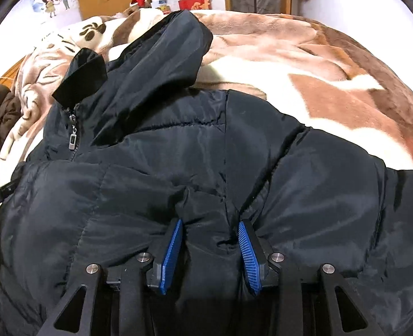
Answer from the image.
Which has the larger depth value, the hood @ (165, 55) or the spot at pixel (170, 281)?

the hood @ (165, 55)

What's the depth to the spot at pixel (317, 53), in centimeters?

27.2 cm

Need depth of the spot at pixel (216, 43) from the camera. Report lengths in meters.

0.316 m

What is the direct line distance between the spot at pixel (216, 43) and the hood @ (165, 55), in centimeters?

25.4 cm

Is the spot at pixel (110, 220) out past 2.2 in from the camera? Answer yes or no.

yes

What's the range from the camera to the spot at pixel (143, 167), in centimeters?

11.5 cm

